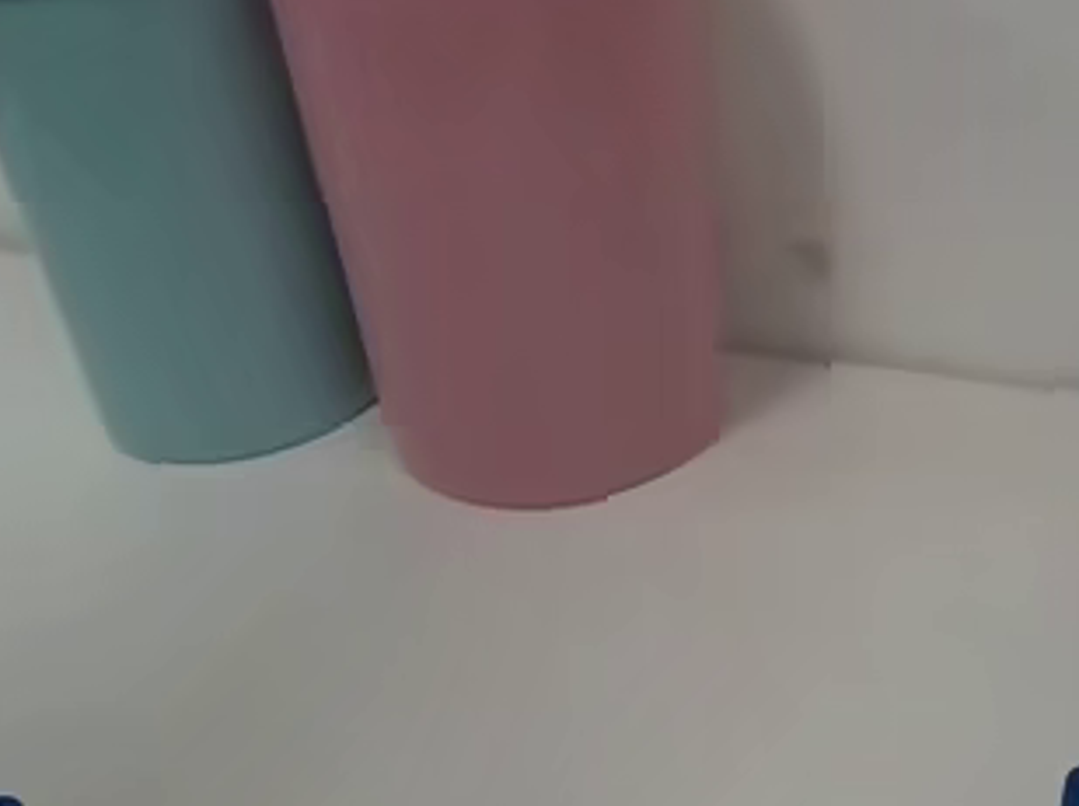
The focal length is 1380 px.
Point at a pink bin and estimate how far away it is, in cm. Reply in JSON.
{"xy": [508, 127], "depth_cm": 46.7}
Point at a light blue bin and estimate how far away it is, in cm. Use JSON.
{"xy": [141, 102], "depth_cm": 53.0}
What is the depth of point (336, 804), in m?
0.428
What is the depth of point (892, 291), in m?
0.590
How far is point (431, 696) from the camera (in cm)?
46.5
